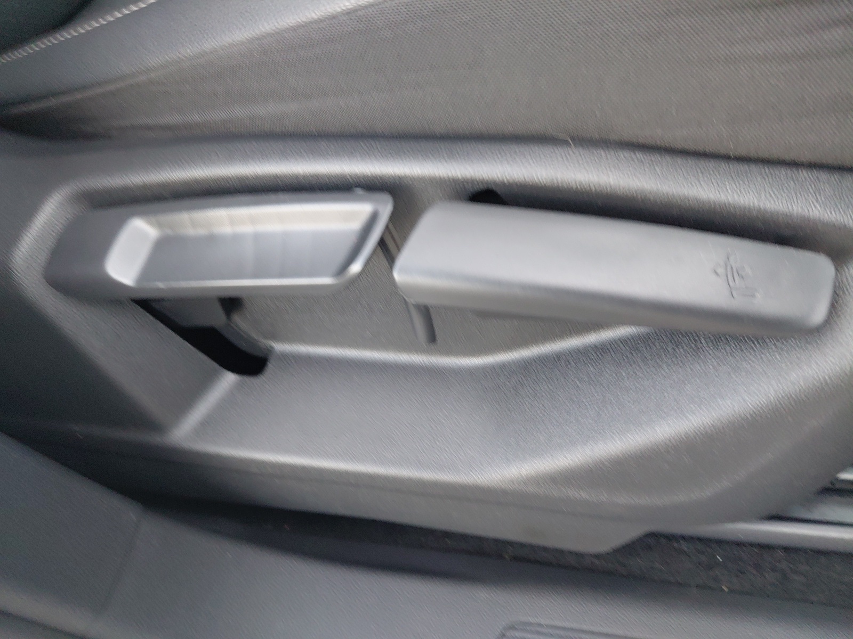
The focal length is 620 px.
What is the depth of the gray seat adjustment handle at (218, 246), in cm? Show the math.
Edges: (52, 254), (379, 239)
Real size ≈ 14.5 cm
Size in the image = √((379 − 52)² + (254 − 239)²) = 327 px
Distance from the camera = focal length × real size / size in the image = 620 × 14.5 / 327 = 27.5 cm
